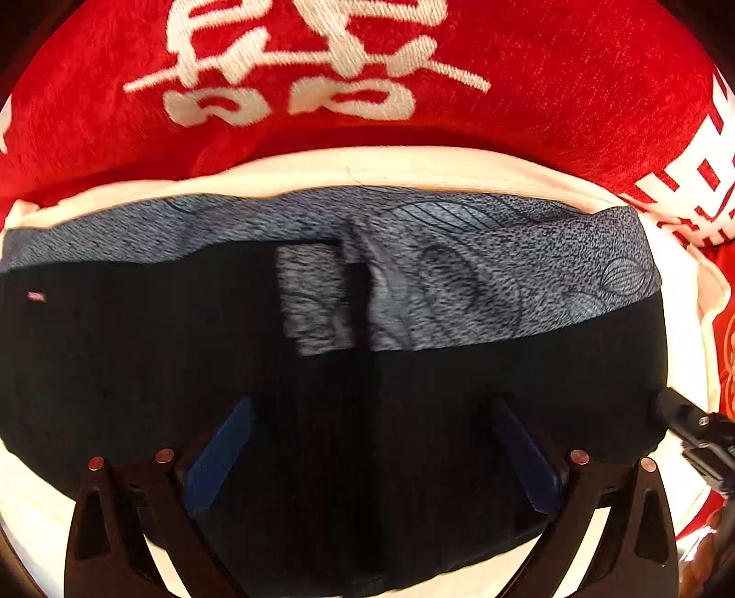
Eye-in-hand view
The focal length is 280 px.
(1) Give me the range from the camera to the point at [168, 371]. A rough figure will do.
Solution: I'd say 5 inches.
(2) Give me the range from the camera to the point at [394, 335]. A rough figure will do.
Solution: I'd say 5 inches.
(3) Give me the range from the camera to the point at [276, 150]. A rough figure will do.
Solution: I'd say 5 inches.
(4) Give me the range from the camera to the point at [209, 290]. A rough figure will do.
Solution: I'd say 5 inches.
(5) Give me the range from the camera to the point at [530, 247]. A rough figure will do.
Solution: I'd say 5 inches.
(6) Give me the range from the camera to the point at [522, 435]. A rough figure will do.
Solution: I'd say 3 inches.
